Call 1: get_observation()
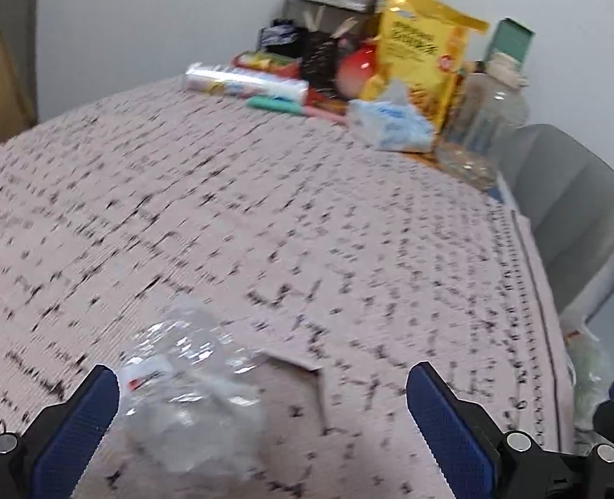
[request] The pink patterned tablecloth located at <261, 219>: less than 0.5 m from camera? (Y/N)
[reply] Y
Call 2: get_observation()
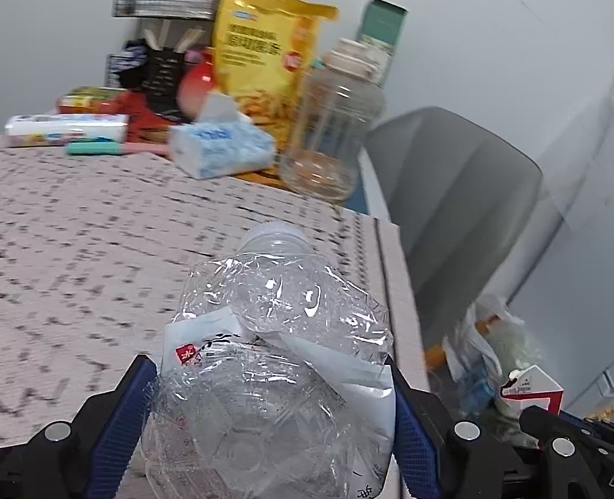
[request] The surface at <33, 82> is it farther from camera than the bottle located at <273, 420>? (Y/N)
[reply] Y
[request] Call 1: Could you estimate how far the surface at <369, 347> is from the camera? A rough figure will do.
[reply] 0.24 m
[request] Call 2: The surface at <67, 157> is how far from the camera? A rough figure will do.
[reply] 0.43 m
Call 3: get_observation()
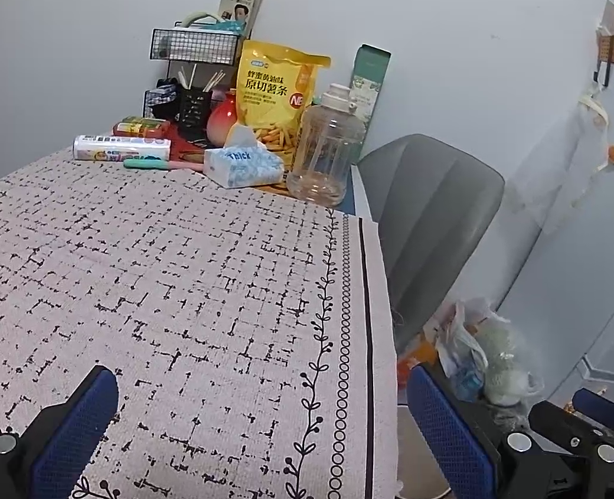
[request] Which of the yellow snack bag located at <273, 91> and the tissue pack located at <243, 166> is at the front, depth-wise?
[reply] the tissue pack
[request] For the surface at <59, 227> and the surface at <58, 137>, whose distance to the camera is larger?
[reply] the surface at <58, 137>
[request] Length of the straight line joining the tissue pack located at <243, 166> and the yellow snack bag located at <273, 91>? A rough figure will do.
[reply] 0.25 m
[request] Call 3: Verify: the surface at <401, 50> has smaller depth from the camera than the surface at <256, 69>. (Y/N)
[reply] N
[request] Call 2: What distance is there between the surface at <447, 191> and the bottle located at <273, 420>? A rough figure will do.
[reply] 0.80 m
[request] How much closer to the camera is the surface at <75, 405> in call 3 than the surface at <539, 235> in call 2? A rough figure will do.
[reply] 0.97 m
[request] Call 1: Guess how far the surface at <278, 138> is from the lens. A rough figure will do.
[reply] 0.47 m
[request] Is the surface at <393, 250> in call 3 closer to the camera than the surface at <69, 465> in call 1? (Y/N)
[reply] N
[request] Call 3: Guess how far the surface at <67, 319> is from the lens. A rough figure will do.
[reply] 0.29 m
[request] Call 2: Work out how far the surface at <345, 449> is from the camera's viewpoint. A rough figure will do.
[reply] 0.09 m
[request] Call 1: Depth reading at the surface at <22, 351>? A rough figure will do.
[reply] 0.16 m
